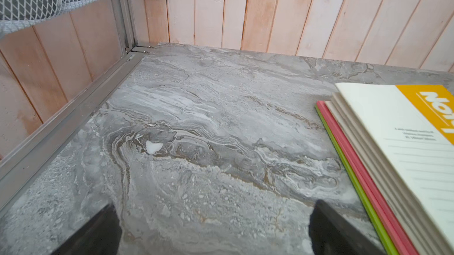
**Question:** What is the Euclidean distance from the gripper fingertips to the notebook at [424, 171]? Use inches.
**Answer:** 8.3 inches

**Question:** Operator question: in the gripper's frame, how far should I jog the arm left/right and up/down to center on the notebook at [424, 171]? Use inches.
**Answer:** 7.6 inches to the right, 1.9 inches down

